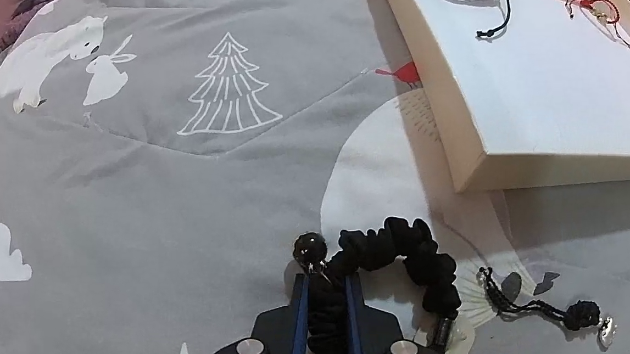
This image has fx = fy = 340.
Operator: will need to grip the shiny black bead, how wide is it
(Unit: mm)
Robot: Side to side, the width of the shiny black bead is about 13mm.
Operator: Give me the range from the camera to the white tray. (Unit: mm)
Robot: In camera coordinates, the white tray has a depth of 174mm.
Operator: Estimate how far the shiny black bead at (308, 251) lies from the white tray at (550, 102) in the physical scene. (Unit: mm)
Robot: Measured point to point, the white tray at (550, 102) and the shiny black bead at (308, 251) are 176mm apart.
